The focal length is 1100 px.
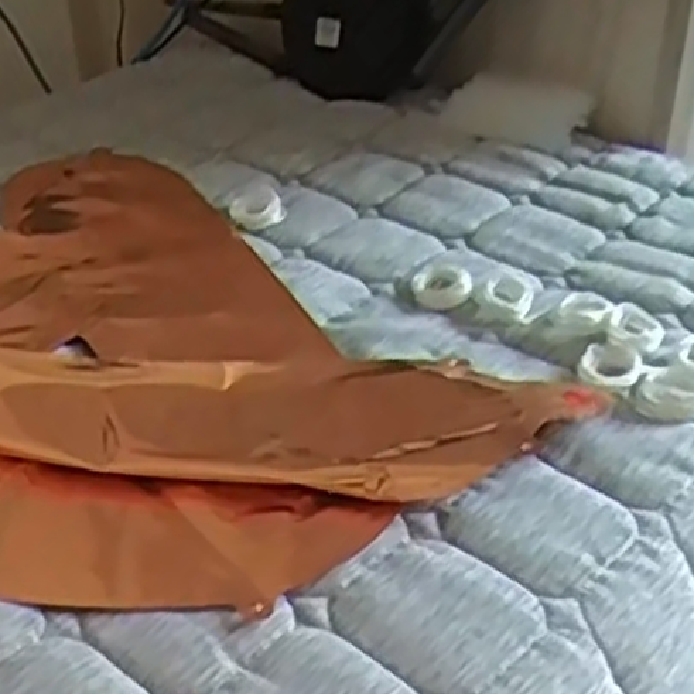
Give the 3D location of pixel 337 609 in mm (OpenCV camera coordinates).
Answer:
(-4, 98, 412)

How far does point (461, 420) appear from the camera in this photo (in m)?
0.474

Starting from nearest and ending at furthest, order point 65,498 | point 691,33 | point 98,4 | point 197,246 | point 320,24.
point 65,498 → point 197,246 → point 691,33 → point 320,24 → point 98,4

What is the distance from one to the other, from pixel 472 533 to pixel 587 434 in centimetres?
7.6

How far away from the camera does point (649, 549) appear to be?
442 mm

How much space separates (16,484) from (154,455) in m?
0.061

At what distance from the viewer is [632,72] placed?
700 millimetres

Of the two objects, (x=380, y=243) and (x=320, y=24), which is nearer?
(x=380, y=243)

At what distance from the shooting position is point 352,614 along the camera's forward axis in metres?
0.410

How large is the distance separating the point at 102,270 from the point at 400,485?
237mm

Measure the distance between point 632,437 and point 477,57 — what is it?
0.344 metres

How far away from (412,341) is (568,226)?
5.60 inches

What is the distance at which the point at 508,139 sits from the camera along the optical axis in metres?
0.714

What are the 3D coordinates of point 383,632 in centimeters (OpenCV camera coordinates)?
(1.3, 10.4, 40.3)

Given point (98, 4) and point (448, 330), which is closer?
point (448, 330)

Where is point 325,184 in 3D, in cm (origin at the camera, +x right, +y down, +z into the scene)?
(-1.3, -10.0, 67.8)

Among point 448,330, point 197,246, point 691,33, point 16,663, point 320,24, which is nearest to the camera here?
point 16,663

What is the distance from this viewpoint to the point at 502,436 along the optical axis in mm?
461

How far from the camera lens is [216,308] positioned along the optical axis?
0.567m

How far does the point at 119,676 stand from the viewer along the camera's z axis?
385mm

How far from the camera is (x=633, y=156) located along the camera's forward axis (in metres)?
0.703

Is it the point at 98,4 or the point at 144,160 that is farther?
the point at 98,4

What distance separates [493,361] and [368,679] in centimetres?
19.3
